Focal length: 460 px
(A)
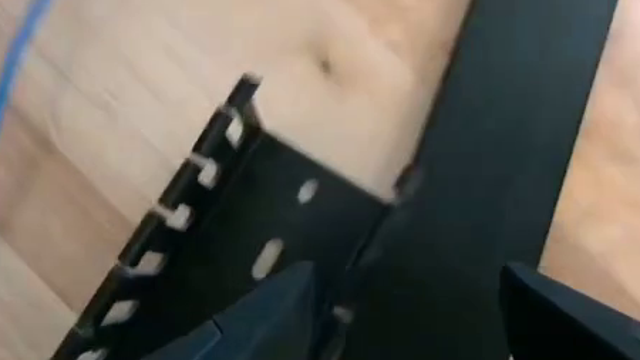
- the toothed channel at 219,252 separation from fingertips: 6.5 centimetres
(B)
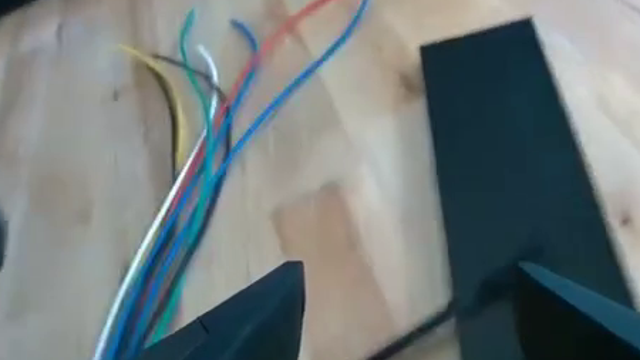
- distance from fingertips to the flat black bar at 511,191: 6.9 centimetres
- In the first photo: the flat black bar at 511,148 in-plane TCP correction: 3.6 centimetres to the right, 2.0 centimetres up
